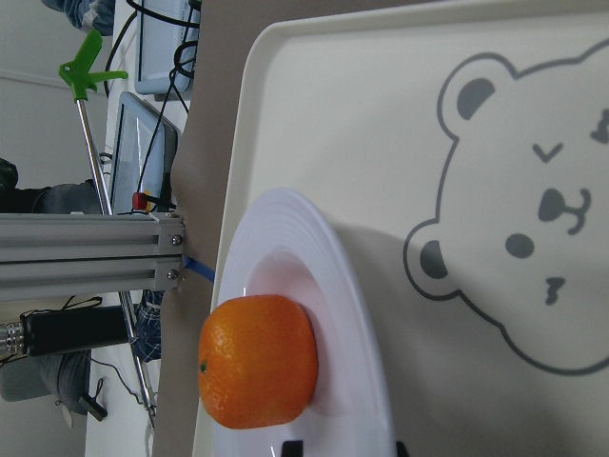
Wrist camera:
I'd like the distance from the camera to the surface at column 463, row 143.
roughly 18.3 centimeters

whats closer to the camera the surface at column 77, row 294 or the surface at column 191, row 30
the surface at column 77, row 294

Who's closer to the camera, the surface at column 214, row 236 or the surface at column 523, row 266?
the surface at column 523, row 266

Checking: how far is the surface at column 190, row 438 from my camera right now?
roughly 39.9 centimeters

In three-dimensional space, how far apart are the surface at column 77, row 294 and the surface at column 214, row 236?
roughly 12.2 centimeters

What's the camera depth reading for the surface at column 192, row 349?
roughly 39.3 centimeters

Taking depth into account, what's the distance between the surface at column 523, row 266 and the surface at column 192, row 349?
roughly 30.8 centimeters

